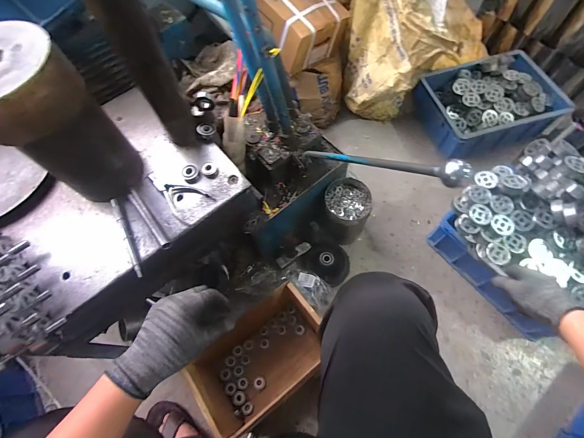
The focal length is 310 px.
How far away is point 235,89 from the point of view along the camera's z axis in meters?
0.646

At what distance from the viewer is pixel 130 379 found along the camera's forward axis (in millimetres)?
365

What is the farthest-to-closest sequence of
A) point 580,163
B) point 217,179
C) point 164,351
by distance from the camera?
point 580,163, point 217,179, point 164,351

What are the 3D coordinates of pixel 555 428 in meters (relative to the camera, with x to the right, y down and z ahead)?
(0.657, 0.524, 0.770)

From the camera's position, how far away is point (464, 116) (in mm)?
1050

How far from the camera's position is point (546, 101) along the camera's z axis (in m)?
1.047

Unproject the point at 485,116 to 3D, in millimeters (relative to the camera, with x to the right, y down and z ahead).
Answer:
(648, -343, 1033)

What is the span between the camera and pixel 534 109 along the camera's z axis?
1040 mm

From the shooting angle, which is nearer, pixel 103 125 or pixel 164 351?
pixel 164 351

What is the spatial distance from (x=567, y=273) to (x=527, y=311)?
0.288m

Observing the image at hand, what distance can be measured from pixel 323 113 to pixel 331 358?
91.7 cm

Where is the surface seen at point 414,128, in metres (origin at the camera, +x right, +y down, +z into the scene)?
(0.476, -0.353, 1.202)

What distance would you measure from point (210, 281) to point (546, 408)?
942mm

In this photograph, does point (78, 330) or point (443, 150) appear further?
point (443, 150)

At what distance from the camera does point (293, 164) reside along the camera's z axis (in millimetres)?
730

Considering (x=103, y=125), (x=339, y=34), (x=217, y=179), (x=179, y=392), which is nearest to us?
(x=103, y=125)

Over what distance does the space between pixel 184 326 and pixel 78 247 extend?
11.74 inches

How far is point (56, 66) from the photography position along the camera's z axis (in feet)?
1.283

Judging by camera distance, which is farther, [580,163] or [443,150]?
[443,150]

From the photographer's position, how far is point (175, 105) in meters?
0.553

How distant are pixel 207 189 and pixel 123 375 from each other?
1.073 feet

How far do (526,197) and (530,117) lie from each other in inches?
17.12

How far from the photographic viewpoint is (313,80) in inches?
41.50
